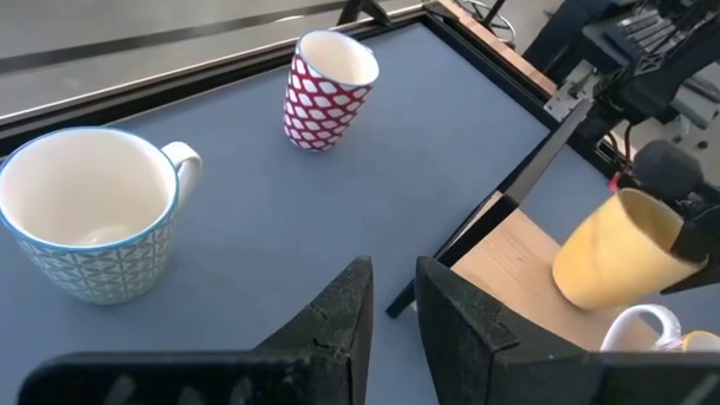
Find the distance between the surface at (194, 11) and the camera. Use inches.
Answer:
75.2
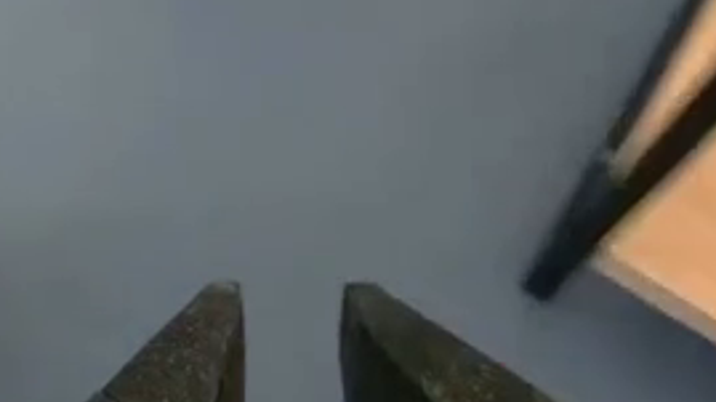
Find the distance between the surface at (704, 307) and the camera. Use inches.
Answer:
10.4
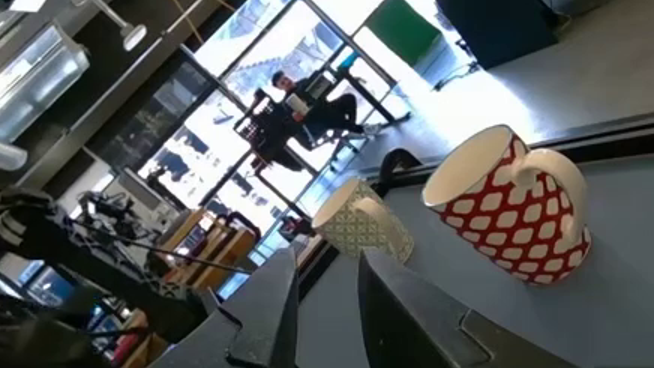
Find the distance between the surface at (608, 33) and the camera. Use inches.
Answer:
102.4
